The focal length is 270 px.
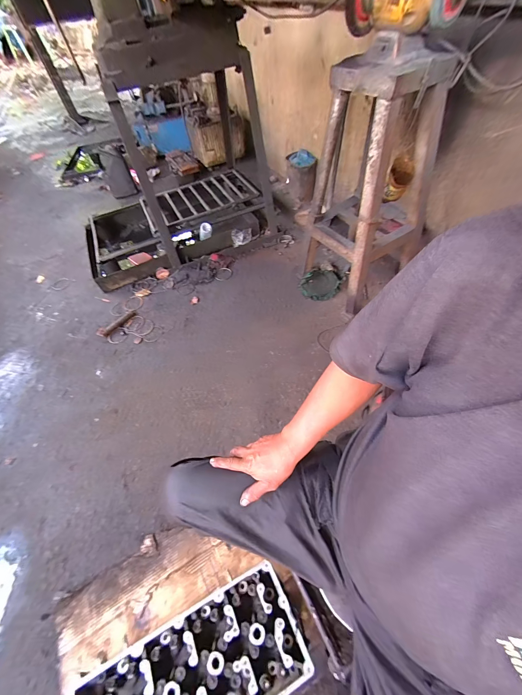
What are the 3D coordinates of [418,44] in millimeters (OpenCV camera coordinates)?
(445, -857, 761)

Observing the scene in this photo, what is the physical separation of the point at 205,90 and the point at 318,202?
5.645ft

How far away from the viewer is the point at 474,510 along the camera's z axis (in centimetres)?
19.8

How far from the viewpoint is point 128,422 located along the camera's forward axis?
1089 mm

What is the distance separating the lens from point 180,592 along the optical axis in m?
0.766

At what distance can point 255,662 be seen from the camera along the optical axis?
2.004 feet

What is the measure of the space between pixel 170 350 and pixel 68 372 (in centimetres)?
48.3

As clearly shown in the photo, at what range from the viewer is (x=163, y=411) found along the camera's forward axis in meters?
1.098

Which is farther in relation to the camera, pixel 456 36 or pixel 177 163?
pixel 177 163

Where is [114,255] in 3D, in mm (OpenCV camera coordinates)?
(-804, -511, 1488)

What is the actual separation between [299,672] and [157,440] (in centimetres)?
74.6

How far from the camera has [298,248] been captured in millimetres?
1613

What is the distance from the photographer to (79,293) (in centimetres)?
158.6

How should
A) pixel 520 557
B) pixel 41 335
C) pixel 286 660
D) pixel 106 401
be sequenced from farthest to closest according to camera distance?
pixel 41 335
pixel 106 401
pixel 286 660
pixel 520 557

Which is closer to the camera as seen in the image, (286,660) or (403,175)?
(286,660)

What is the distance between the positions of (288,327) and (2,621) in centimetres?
136.7

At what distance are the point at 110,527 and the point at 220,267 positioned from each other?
128.9 centimetres

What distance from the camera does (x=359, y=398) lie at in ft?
1.379

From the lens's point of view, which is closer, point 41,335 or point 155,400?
point 155,400

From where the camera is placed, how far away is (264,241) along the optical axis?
65.55 inches

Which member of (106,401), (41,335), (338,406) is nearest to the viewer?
(338,406)

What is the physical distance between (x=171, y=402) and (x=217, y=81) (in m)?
1.719

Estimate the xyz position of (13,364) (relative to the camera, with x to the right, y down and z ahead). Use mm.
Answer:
(-1212, 82, 1322)
